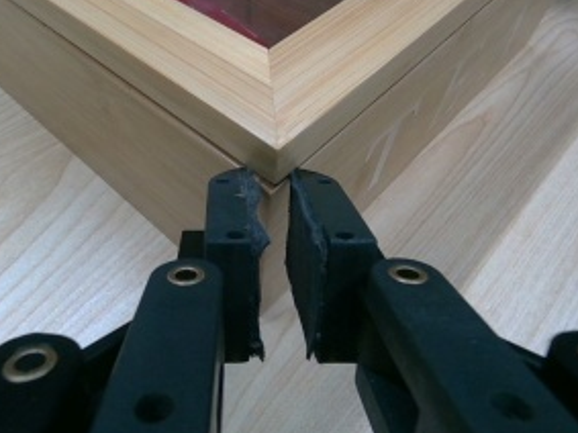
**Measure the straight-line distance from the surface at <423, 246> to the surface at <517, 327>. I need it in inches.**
~1.7 in

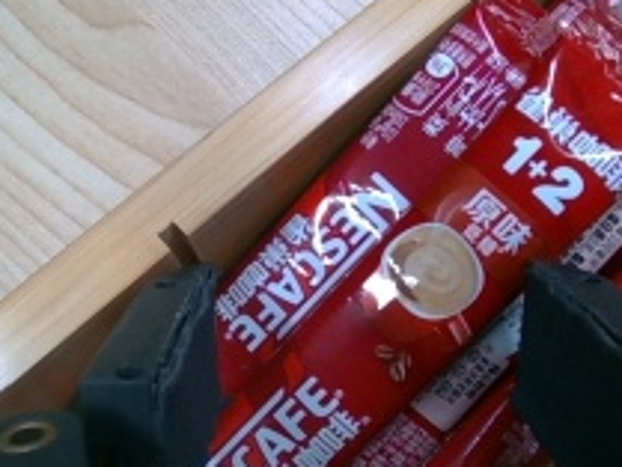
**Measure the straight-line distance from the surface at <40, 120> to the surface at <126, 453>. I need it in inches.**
~6.1 in

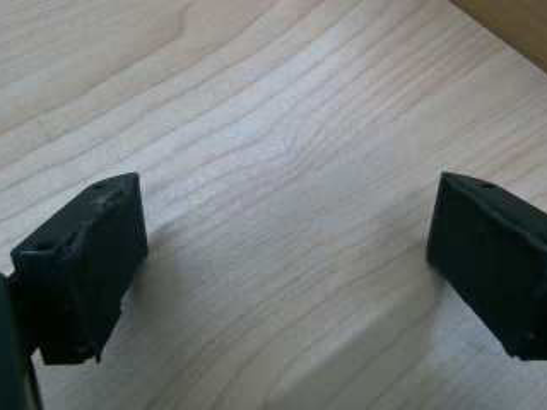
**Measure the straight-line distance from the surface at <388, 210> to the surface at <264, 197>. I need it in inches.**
~1.4 in

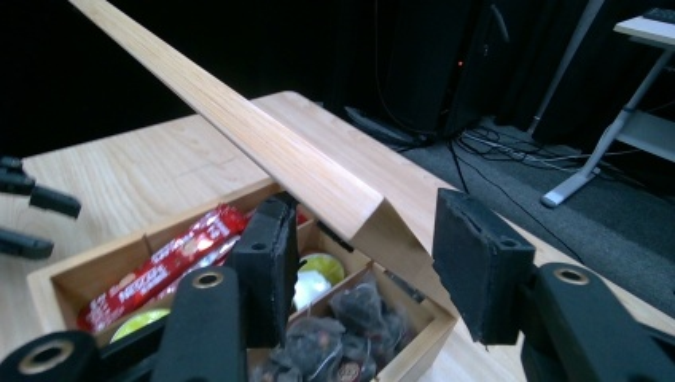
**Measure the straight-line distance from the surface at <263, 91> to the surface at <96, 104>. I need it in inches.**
~23.0 in

